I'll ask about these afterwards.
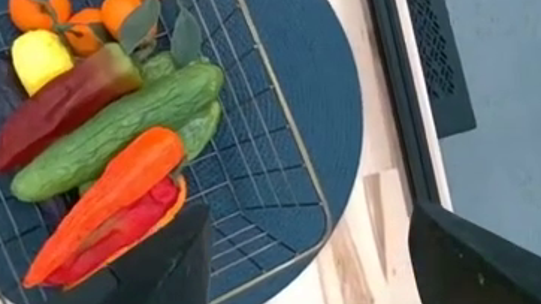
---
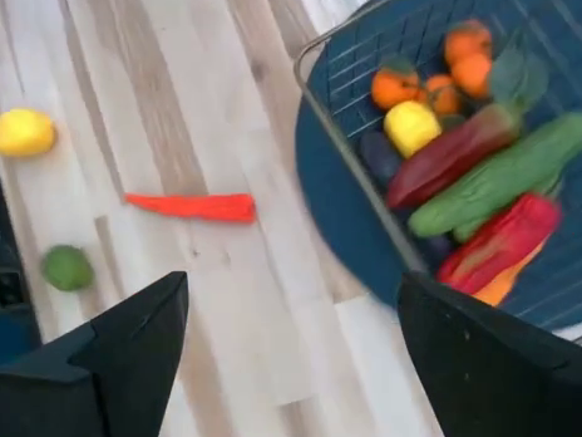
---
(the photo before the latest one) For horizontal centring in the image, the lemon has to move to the right.
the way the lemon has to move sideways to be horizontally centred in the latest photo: left.
